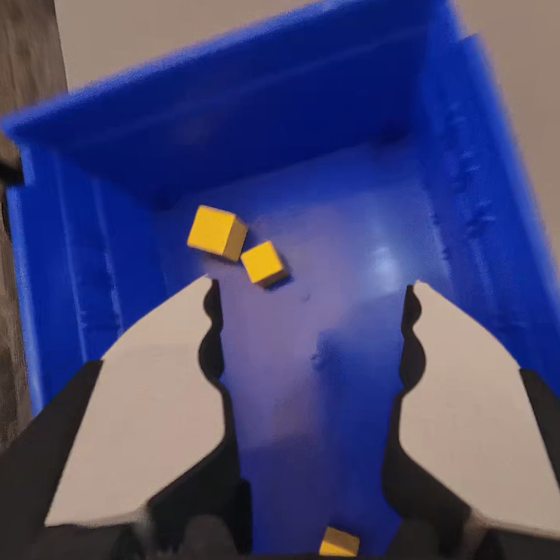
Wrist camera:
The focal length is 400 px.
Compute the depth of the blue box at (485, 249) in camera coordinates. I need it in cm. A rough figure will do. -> 18 cm
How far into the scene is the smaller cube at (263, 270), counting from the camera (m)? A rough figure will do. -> 0.25 m
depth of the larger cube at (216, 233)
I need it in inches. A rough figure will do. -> 10 in
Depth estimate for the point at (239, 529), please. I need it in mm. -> 242 mm
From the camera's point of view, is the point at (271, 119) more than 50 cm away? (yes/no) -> No
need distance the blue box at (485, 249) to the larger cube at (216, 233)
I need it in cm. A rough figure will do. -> 15 cm
